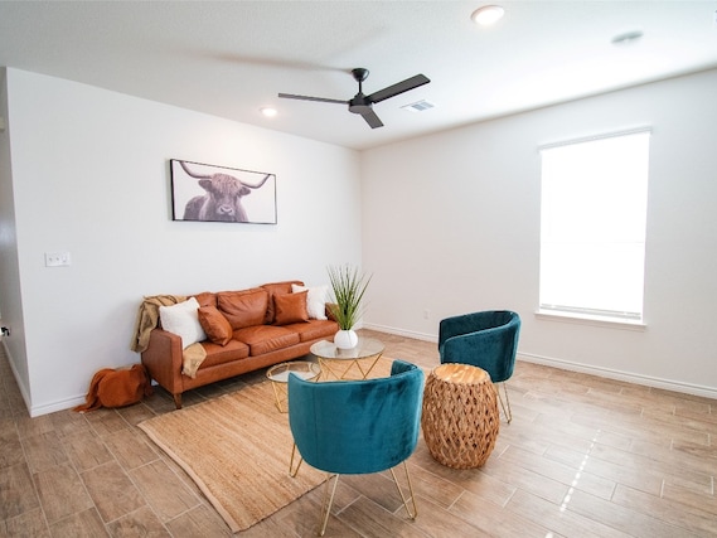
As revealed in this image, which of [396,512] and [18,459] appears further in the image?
[18,459]

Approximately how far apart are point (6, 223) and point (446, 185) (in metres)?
4.70

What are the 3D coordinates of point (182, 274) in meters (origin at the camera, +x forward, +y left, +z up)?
(3.86, 1.89, -0.05)

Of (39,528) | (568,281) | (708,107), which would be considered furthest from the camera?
(568,281)

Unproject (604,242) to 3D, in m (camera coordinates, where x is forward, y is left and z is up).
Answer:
(3.65, -2.51, 0.27)

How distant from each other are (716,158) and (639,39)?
1.34 m

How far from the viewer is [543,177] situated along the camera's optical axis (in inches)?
156

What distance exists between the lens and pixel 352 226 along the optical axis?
573 cm

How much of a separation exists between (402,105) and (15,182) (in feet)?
11.3

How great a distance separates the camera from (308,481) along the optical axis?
2138 millimetres

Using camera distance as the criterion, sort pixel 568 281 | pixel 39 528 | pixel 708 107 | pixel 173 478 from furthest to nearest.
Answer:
pixel 568 281
pixel 708 107
pixel 173 478
pixel 39 528

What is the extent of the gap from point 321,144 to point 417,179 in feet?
4.84

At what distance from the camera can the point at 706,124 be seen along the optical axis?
10.0ft

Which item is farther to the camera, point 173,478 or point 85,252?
point 85,252

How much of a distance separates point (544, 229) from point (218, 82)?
3629mm

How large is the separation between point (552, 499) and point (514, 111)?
3.69 m

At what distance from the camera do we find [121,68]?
114 inches

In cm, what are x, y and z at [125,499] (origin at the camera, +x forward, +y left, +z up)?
(202, 131, -129)

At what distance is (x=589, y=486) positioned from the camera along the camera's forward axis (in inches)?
81.3

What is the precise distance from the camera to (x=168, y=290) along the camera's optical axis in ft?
12.3

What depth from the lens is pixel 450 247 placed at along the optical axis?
4755 mm

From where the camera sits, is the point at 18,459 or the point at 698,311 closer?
the point at 18,459

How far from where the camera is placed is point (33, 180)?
116 inches
